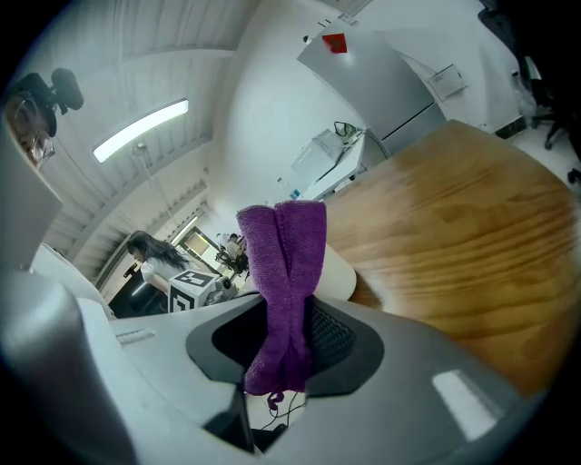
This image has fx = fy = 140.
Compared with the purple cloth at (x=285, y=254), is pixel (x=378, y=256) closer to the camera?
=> No
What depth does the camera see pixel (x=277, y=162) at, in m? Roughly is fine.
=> It's about 2.12 m away.
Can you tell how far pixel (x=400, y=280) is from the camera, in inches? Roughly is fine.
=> 6 in.
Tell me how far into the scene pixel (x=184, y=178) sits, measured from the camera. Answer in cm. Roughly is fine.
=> 279 cm or so.
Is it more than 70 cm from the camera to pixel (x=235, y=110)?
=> Yes
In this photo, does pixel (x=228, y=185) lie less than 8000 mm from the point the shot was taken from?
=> Yes
